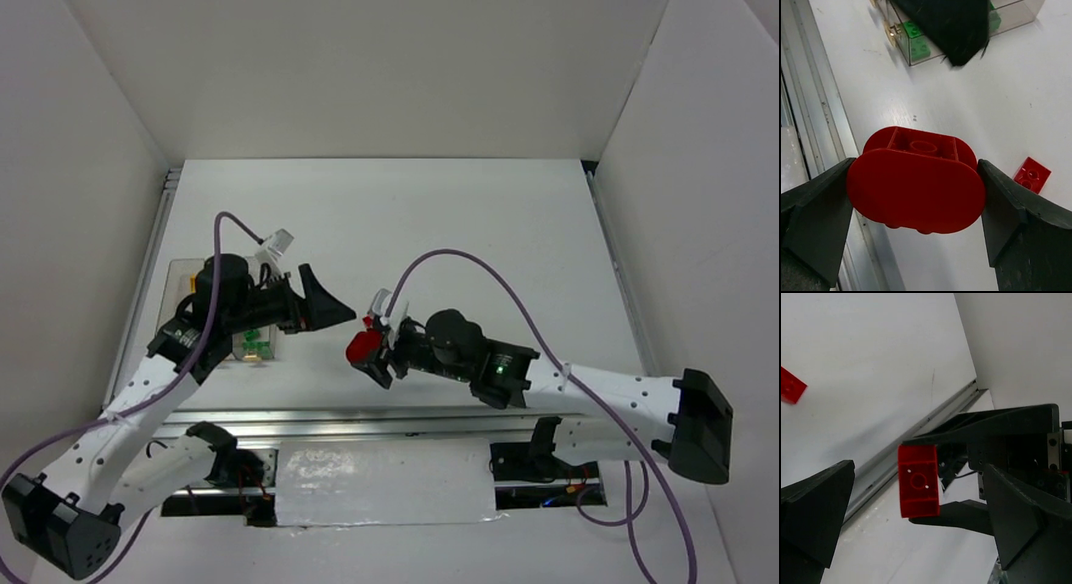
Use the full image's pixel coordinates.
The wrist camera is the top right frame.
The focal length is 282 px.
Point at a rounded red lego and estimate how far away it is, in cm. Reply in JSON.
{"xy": [916, 190], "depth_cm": 12.3}
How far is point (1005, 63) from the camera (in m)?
0.41
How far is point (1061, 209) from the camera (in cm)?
8.2
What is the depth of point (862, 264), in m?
0.31
